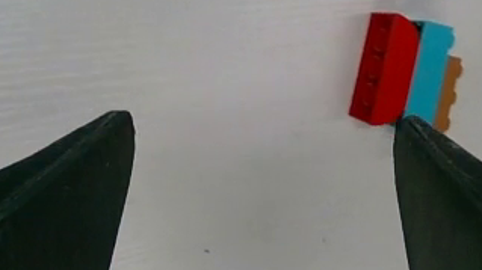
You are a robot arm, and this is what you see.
For it to be horizontally centred in the picture, the brown lego at 446,94 would have to travel to the left.
To get to the spot where the brown lego at 446,94 is, the red lego at 386,71 should go, by the camera's axes, 3.7 cm to the right, 1.3 cm down and 1.3 cm forward.
